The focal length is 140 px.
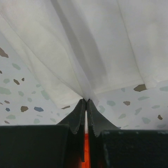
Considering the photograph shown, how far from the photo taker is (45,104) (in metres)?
0.222

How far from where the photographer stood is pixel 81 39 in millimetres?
147

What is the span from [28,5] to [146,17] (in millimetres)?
110

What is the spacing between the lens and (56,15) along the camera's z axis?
133 millimetres

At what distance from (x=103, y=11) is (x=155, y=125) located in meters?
0.202

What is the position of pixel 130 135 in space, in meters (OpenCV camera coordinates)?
(0.011, 0.012, 0.032)

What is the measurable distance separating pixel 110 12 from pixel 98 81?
0.082 meters

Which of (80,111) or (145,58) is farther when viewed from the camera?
(145,58)

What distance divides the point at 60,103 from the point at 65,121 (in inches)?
5.03

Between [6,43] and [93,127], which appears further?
[6,43]

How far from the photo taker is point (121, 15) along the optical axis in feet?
0.422

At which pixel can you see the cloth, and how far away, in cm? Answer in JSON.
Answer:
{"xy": [88, 46], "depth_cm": 15.1}

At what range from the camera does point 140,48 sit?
0.482 ft

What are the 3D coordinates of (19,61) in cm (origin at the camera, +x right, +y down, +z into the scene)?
(-8.1, -2.8, 17.3)

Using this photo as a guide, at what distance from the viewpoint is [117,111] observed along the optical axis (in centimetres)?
21.7

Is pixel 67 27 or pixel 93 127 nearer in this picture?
pixel 93 127

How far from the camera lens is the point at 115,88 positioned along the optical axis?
18.7cm

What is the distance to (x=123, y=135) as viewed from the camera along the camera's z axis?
3.2 centimetres
